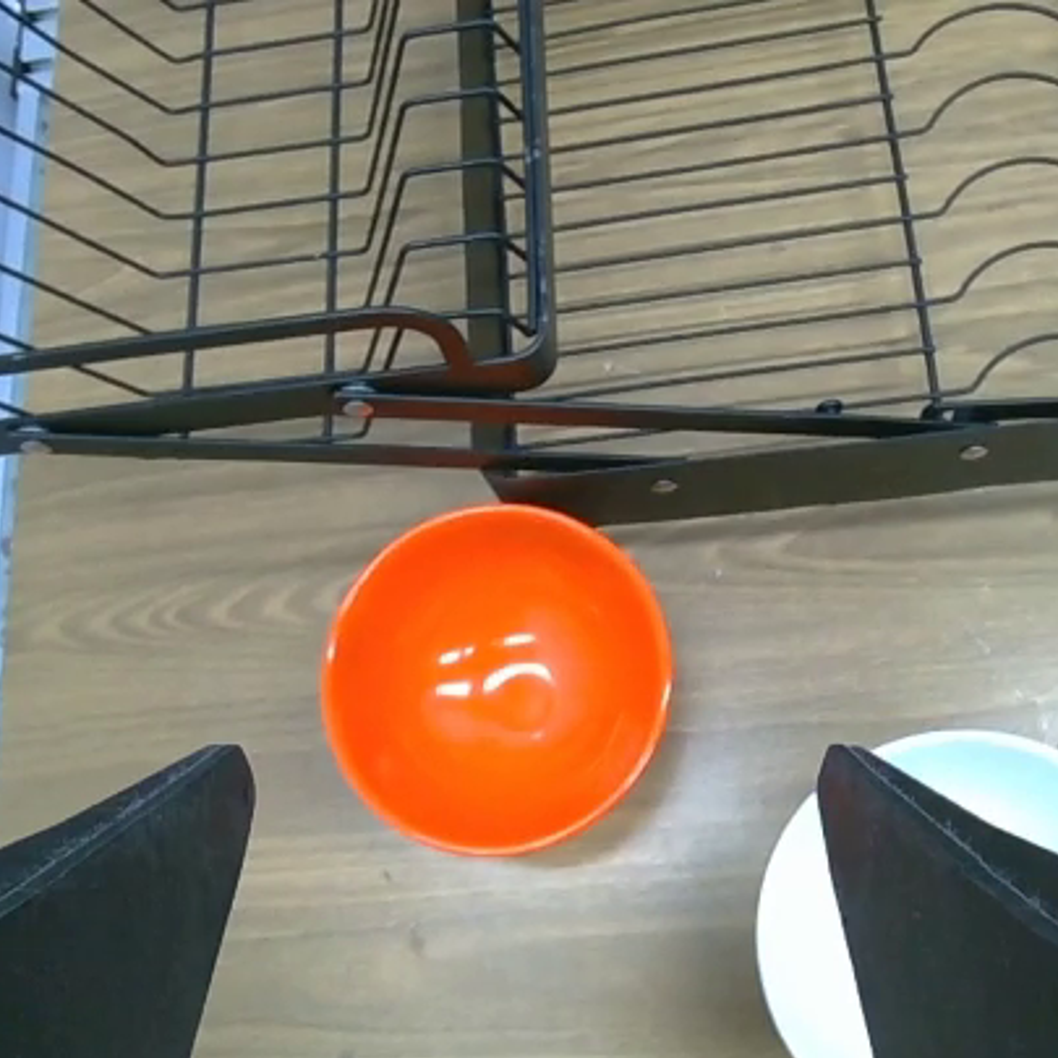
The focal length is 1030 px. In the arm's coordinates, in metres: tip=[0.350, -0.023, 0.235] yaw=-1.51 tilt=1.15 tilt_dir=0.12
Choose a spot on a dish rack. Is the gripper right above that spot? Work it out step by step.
Dish rack: pixel (633, 259)
Spot straight below the gripper: (637, 857)
Gap right in the image ≈ 0.003 m
Gap up in the image ≈ 0.233 m
Image right, in the arm's axes = (cos(yaw), sin(yaw)) = (cos(-1.51), sin(-1.51)) = (0.061, -0.998)
Image up, in the arm's axes = (-sin(yaw), cos(yaw)) = (0.998, 0.061)
Move = gap right * image right + gap up * image up = 0.003 * (0.061, -0.998) + 0.233 * (0.998, 0.061) = (0.233, 0.011) m
New position = tip + move = (0.350, -0.023) + (0.233, 0.011) = (0.583, -0.012) m
Distance to move = sqrt(0.233^2 + 0.011^2) = 0.233 m
Lined up (within 0.02 m)? 0.233 >= 0.02, so no
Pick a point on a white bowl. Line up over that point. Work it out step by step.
White bowl: pixel (1022, 785)
Spot straight below the gripper: (637, 857)
Gap right in the image ≈ 0.117 m
Gap up in the image ≈ 0.016 m
Image right, in the arm's axes = (cos(yaw), sin(yaw)) = (cos(-1.51), sin(-1.51)) = (0.061, -0.998)
Image up, in the arm's axes = (-sin(yaw), cos(yaw)) = (0.998, 0.061)
Move = gap right * image right + gap up * image up = 0.117 * (0.061, -0.998) + 0.016 * (0.998, 0.061) = (0.023, -0.116) m
New position = tip + move = (0.350, -0.023) + (0.023, -0.116) = (0.373, -0.139) m
Distance to move = sqrt(0.023^2 + (-0.116)^2) = 0.118 m
Already lined up (within 0.02 m)? 0.118 >= 0.02, so no
